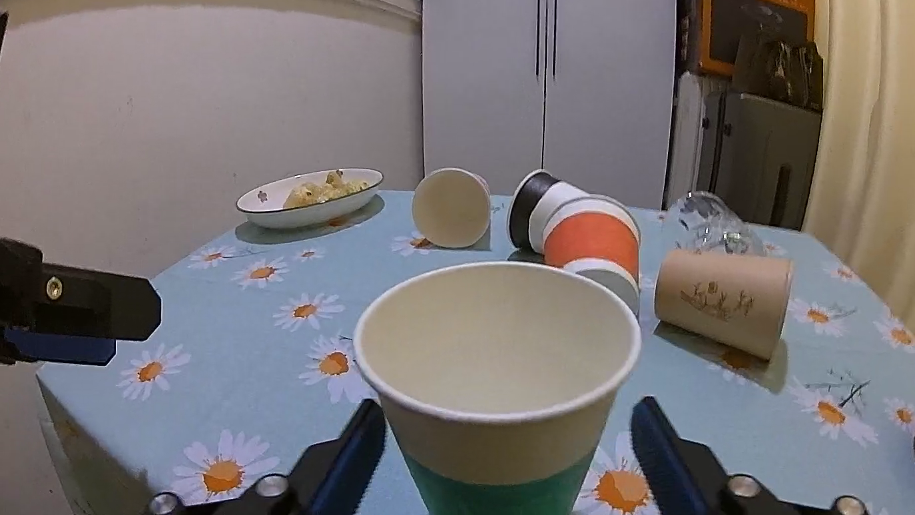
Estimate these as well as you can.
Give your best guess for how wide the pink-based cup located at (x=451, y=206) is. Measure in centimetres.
Approximately 7.7 cm
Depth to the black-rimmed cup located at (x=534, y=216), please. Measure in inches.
Approximately 13.2 in
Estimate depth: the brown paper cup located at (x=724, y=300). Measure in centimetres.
Approximately 22.2 cm
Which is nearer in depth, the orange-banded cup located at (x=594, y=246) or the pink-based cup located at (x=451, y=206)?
The orange-banded cup
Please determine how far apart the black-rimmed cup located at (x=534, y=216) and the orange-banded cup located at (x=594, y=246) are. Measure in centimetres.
Approximately 10.1 cm
